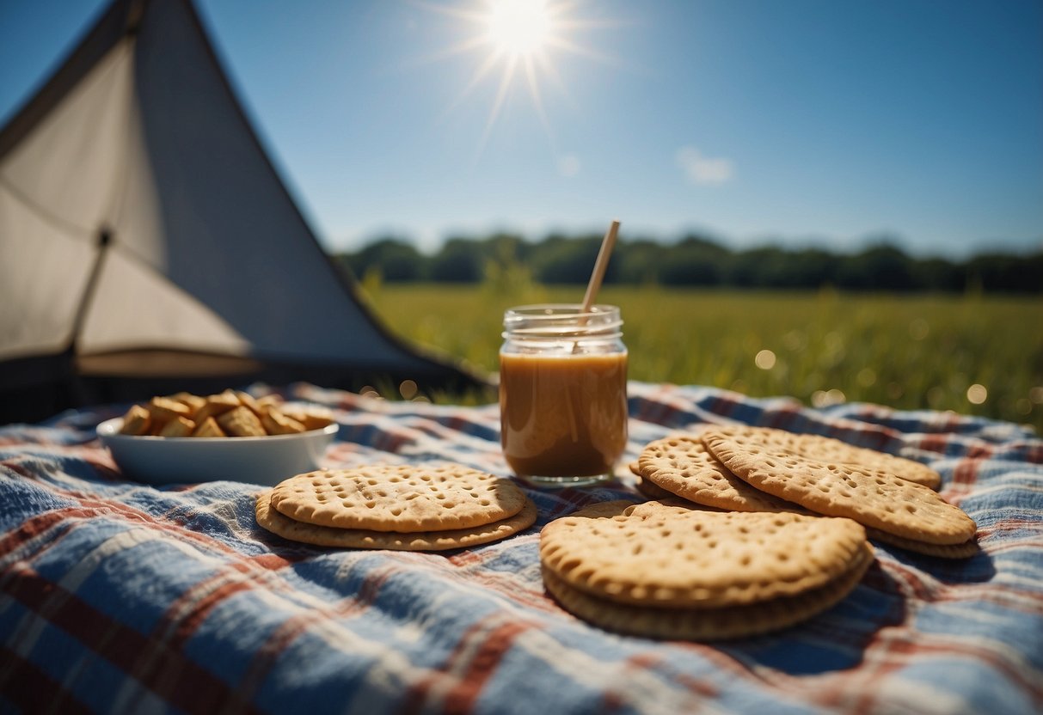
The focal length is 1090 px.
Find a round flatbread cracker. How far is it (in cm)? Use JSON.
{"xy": [708, 618], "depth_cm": 40.1}
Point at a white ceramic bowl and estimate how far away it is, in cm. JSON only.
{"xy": [215, 455], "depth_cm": 59.0}
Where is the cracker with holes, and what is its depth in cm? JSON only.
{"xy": [699, 567], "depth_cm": 40.7}
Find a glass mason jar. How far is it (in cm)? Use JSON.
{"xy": [562, 392], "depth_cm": 59.5}
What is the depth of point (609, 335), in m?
0.612
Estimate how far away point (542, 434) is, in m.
0.599
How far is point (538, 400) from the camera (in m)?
0.597
